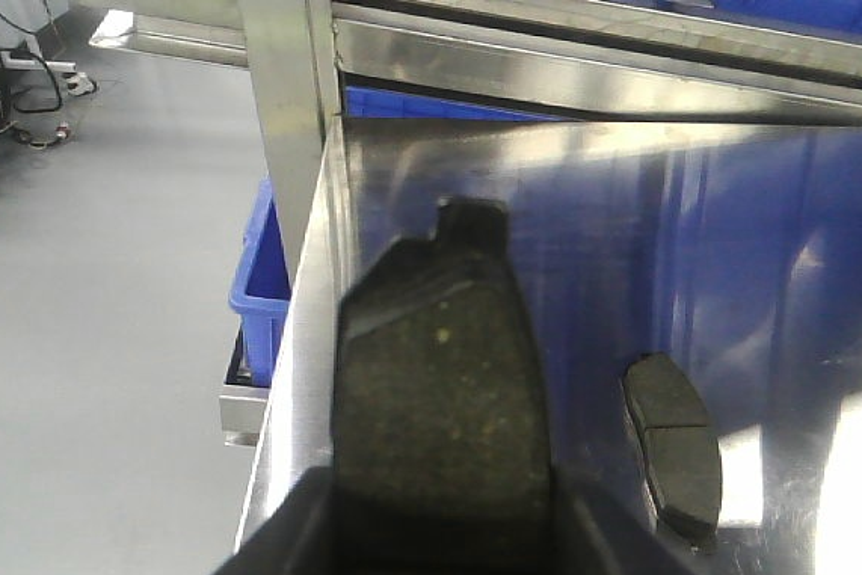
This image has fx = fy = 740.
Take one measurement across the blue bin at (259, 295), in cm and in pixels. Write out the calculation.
True span: about 24.4 cm
Endpoints: (259, 186), (259, 385)
Apparent span = 385 - 186 = 199 px
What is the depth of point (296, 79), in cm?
55.6
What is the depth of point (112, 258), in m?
1.58
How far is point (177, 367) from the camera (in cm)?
138.0
